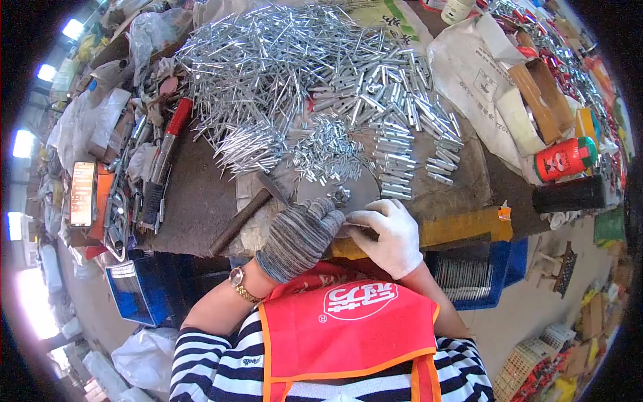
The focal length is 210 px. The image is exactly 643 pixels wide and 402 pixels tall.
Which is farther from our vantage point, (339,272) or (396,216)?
(339,272)

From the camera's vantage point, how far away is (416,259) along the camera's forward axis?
272mm

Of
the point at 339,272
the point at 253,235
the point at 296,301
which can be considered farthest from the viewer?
the point at 339,272

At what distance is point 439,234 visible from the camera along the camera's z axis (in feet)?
1.029

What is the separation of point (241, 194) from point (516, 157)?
0.558 meters

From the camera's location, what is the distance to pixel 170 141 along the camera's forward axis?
31.7 cm

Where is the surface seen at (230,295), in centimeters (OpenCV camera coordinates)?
(-13.5, 12.0, 24.5)

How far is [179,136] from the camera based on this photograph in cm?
34.3

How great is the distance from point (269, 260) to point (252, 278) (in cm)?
3.8

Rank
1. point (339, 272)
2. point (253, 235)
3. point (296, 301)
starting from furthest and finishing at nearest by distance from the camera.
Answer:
point (339, 272)
point (253, 235)
point (296, 301)

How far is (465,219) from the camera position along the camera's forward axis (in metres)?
0.309

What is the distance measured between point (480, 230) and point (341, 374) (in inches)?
13.23

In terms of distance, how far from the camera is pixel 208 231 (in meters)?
0.332

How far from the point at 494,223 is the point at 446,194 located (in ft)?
0.433

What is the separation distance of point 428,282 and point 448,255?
324mm

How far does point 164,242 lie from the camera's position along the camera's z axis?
0.337 m

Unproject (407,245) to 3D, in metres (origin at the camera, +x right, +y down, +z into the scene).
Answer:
(0.108, 0.049, 0.263)

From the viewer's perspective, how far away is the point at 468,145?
0.315 metres

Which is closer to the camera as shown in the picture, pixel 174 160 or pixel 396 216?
pixel 396 216

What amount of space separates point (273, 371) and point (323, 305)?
11.1 cm

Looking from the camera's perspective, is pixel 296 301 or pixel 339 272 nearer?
pixel 296 301

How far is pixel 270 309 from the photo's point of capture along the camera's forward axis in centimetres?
24.5

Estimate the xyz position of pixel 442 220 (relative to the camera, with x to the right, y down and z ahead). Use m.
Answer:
(0.195, 0.018, 0.313)
